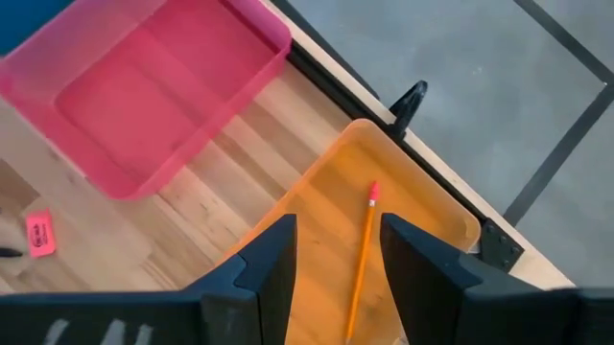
1. Panning which way, left or right, would be sensible if you want the pink eraser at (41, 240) centred in the shot?
1: right
2: left
2
2. Suppose two grippers wait at opposite side edges of the image. Which one, right or left, has the longer reach to the pink eraser?
1: left
2: right
2
